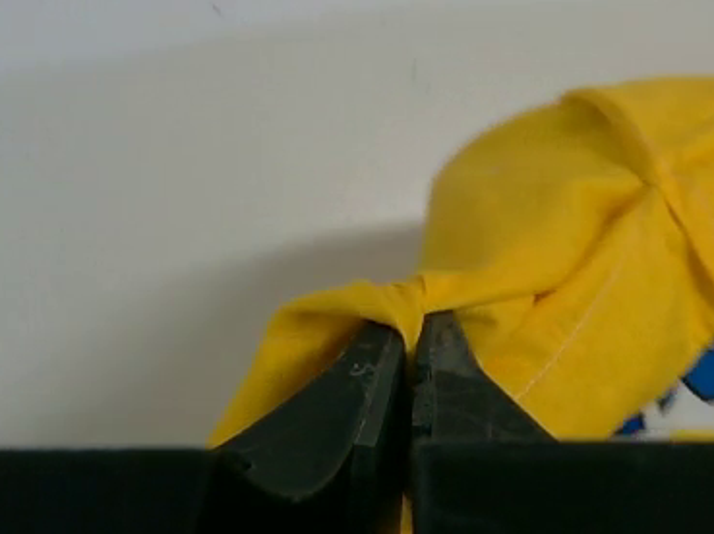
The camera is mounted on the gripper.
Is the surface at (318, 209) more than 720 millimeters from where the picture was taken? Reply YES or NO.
NO.
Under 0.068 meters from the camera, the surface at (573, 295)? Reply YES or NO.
NO.
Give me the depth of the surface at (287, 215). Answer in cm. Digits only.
48.7
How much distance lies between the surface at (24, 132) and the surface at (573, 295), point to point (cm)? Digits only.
40.1
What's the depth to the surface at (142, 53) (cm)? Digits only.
48.7
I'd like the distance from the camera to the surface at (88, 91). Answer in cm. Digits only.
47.8
